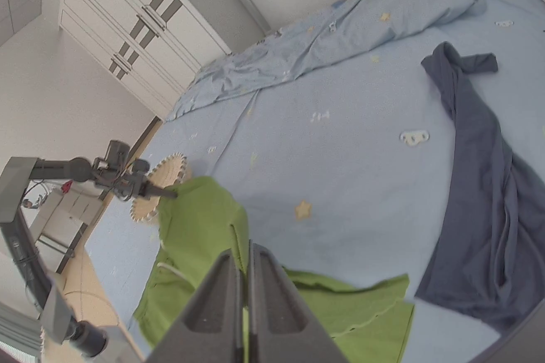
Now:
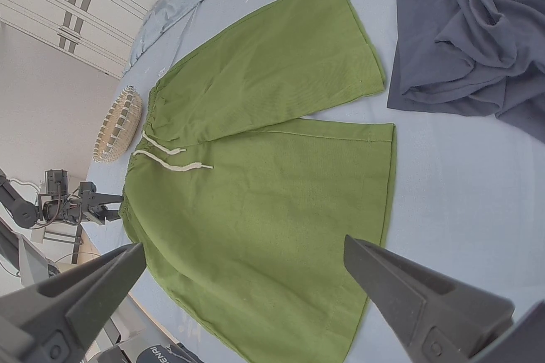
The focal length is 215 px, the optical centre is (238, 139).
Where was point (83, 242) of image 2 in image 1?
[74, 256]
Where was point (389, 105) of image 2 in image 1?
[416, 295]
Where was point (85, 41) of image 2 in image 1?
[135, 73]
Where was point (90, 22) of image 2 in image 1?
[145, 59]
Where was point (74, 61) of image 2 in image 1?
[119, 86]
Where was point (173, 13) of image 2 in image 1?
[230, 87]
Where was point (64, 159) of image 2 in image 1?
hidden
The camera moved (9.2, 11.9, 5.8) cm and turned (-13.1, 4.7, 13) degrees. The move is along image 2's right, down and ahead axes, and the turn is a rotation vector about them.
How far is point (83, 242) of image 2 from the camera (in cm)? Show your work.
Same point in image 1: (74, 256)
Lens distortion: too large to triangulate
Depth by eye ≈ 265.6 cm
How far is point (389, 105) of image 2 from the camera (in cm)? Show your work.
Same point in image 1: (416, 295)
Lens distortion: too large to triangulate
Depth by eye ≈ 16.8 cm
